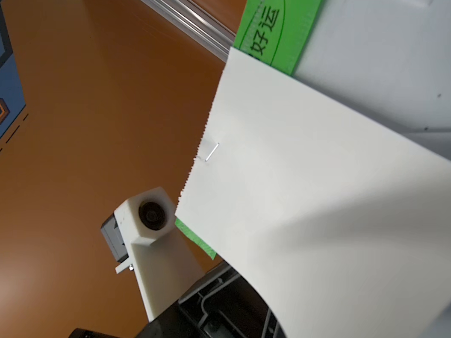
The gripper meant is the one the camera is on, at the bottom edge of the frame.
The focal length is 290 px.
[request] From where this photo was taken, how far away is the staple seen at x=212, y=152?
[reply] 5.6 in
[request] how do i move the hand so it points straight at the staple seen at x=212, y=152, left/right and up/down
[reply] left 1.0 in and up 1.3 in
